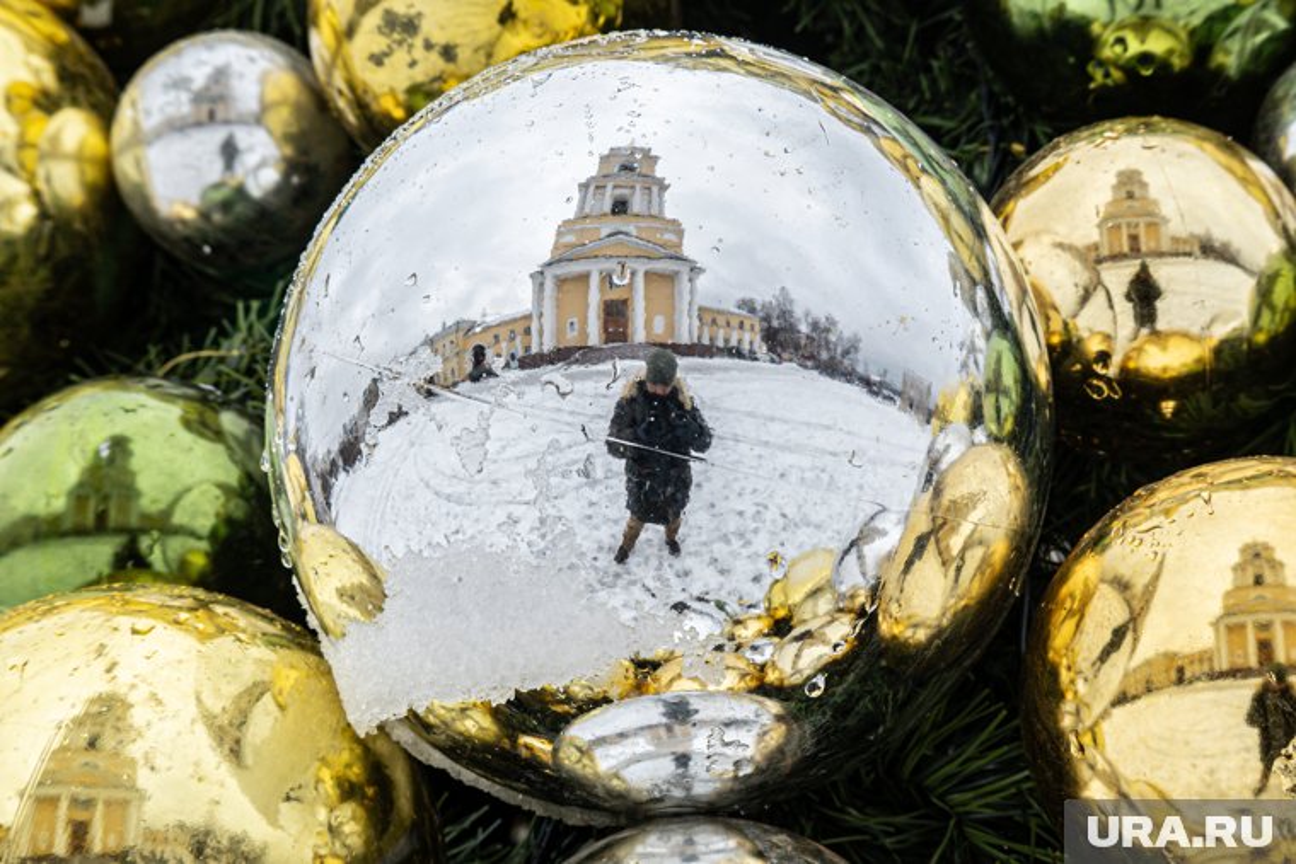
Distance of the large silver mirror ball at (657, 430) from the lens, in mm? 585 mm.
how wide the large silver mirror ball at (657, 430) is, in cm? 25.0 cm.
